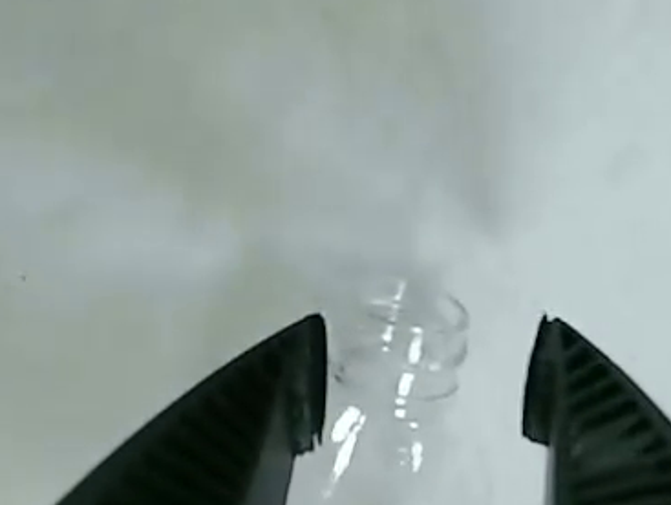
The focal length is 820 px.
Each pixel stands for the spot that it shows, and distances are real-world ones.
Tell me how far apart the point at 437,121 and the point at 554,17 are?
0.078 feet

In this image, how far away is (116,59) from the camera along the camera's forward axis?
126mm

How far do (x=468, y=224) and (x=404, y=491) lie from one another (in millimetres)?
51

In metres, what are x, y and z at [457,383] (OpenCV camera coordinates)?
(0.022, 0.023, 0.143)

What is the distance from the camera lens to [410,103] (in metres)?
0.128

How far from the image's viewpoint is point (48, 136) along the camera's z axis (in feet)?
0.424

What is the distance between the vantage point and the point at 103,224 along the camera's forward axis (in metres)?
0.133

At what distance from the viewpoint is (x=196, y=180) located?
0.131m

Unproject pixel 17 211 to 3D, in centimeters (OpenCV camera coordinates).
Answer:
(-4.9, -0.6, 13.2)

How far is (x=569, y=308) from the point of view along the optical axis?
0.140m

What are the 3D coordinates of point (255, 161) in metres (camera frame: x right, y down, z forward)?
(-0.013, -0.014, 0.131)

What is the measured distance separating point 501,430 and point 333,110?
0.212 feet

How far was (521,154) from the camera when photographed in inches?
5.16

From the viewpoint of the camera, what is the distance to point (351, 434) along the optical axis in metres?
0.146

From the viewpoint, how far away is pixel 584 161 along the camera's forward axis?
0.132 m

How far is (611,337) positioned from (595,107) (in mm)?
41

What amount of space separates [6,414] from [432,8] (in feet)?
0.315

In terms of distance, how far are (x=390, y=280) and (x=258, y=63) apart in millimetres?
41
